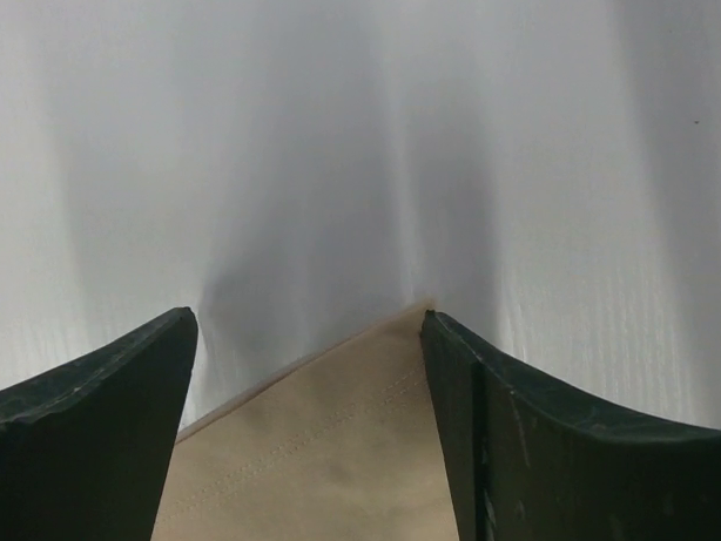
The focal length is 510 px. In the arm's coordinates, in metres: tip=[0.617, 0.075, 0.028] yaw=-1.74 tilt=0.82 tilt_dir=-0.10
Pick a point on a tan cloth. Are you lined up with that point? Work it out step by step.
Tan cloth: at (308, 470)
Where the gripper would land if lowered straight down: (311, 320)
Offset right in the picture: about -0.002 m
Offset up in the picture: about -0.048 m
Picture right, in the arm's axes = (cos(yaw), sin(yaw)) = (cos(-1.74), sin(-1.74)) = (-0.168, -0.986)
Picture up, in the arm's axes = (-sin(yaw), cos(yaw)) = (0.986, -0.168)
Move = offset right * picture right + offset up * picture up = -0.002 * (-0.168, -0.986) + (-0.048) * (0.986, -0.168) = (-0.047, 0.010) m
New position = tip + move = (0.617, 0.075) + (-0.047, 0.010) = (0.570, 0.085) m
Distance to move = sqrt((-0.047)^2 + 0.010^2) = 0.048 m
Lined up (within 0.02 m)? 0.048 >= 0.02, so no
